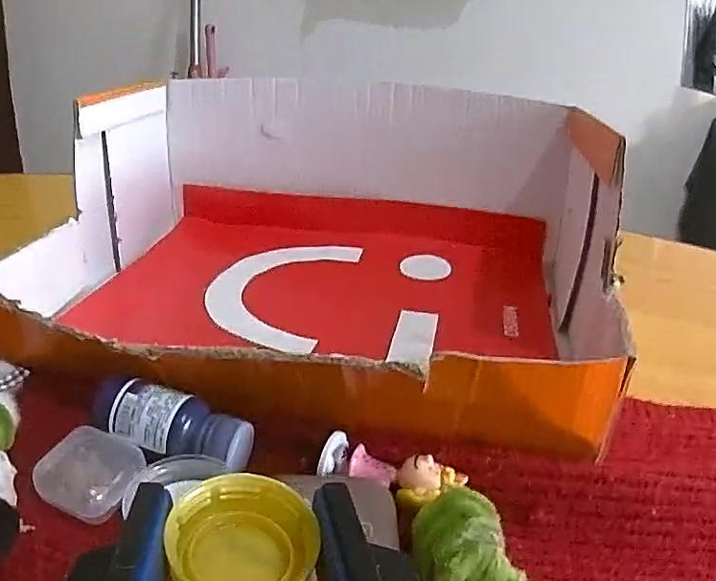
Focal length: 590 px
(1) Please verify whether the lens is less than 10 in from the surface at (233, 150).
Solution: no
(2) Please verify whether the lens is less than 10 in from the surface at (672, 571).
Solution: yes
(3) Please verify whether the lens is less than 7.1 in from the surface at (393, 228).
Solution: no
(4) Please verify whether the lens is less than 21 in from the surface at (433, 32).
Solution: no
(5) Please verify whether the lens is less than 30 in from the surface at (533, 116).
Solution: yes
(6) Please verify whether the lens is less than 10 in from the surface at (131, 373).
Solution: yes
